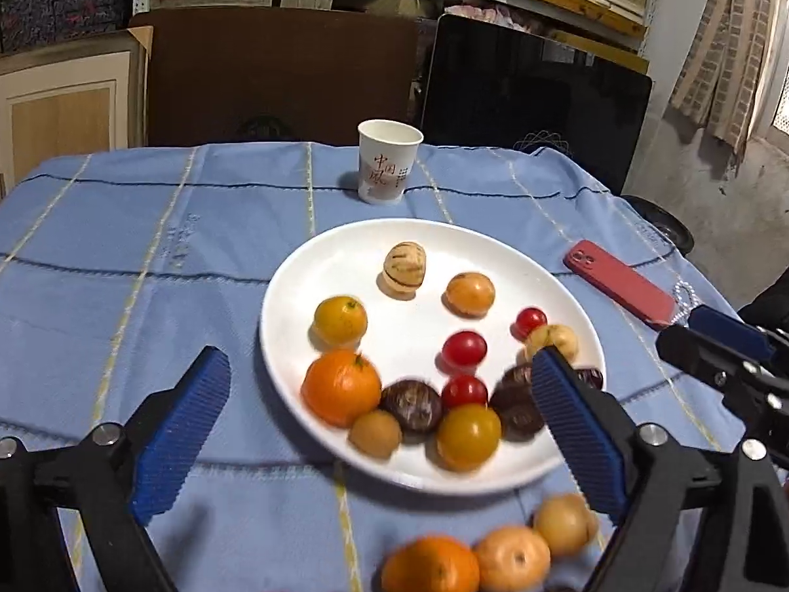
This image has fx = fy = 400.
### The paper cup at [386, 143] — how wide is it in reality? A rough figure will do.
About 2 inches.

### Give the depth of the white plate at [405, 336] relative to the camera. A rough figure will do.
About 12 inches.

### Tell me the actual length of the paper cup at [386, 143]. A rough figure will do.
About 4 inches.

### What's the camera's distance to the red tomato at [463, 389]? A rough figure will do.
About 9 inches.

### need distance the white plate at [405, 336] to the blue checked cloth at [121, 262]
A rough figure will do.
About 10 inches.

